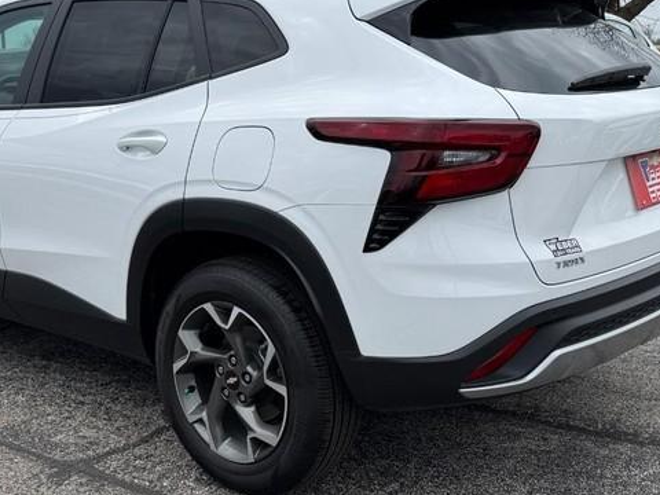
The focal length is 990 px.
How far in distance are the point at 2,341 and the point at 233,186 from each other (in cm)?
247

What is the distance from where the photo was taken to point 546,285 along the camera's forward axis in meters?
2.82

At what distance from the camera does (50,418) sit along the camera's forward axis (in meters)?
3.98

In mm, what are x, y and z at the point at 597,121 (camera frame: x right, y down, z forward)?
(779, -367, 2943)

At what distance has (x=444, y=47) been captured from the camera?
297cm

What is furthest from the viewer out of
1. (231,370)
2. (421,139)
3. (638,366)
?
(638,366)

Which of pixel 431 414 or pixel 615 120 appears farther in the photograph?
pixel 431 414

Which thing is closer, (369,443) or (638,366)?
(369,443)

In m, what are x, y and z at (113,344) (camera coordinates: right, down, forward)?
(-0.81, 0.36, 3.66)

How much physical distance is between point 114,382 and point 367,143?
2133mm

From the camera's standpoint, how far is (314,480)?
10.4ft

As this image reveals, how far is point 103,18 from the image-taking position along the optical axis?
375 cm

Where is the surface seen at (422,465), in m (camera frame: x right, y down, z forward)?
(0.33, 0.78, 3.56)

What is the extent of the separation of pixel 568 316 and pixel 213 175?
1.16 m

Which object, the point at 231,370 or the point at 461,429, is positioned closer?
the point at 231,370

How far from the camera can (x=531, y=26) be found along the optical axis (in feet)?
10.7

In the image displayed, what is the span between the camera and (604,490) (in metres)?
3.38

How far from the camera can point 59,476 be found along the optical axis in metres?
3.44

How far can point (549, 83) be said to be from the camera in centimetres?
299

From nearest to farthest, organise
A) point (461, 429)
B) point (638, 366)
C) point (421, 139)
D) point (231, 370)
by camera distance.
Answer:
point (421, 139) → point (231, 370) → point (461, 429) → point (638, 366)

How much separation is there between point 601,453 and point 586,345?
0.89 meters

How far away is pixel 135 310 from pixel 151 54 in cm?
92

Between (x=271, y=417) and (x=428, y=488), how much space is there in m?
0.61
